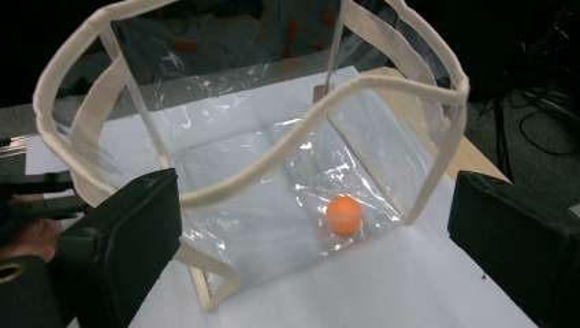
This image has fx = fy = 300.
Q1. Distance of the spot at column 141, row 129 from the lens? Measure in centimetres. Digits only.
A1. 41.1

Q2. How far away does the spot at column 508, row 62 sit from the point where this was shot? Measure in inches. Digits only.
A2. 52.2

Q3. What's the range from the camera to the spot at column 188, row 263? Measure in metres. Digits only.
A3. 0.173

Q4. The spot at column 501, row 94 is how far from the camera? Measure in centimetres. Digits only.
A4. 142.4

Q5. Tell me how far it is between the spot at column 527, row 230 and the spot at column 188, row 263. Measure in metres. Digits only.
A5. 0.161

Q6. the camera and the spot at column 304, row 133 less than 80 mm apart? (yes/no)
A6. no

